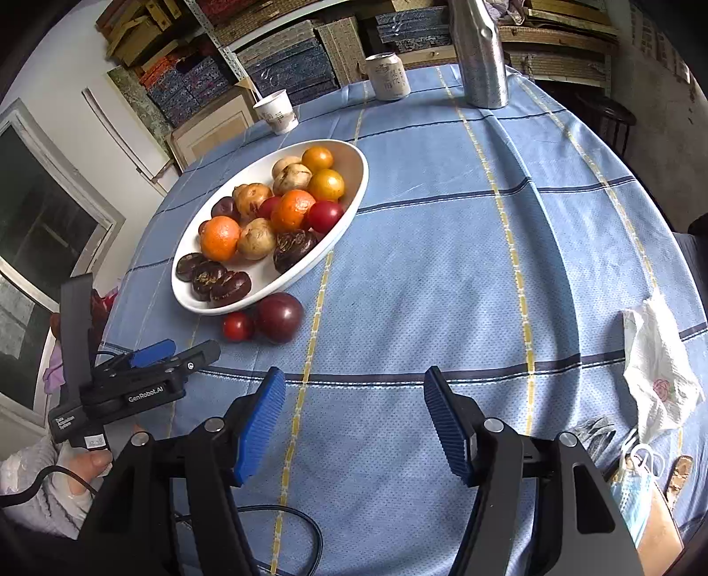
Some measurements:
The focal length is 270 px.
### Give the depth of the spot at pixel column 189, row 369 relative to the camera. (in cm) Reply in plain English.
The distance from the camera to the spot at pixel column 189, row 369 is 17.5 cm.

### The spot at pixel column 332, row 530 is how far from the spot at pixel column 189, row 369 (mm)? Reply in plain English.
The vector from the spot at pixel column 189, row 369 to the spot at pixel column 332, row 530 has a length of 155 mm.

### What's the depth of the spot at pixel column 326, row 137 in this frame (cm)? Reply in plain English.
In camera coordinates, the spot at pixel column 326, row 137 has a depth of 37.8 cm.

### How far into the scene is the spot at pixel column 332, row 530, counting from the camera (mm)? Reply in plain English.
The estimated depth of the spot at pixel column 332, row 530 from the camera is 133 mm.

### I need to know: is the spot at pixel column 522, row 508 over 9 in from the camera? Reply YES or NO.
NO

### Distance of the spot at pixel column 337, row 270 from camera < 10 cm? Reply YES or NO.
NO

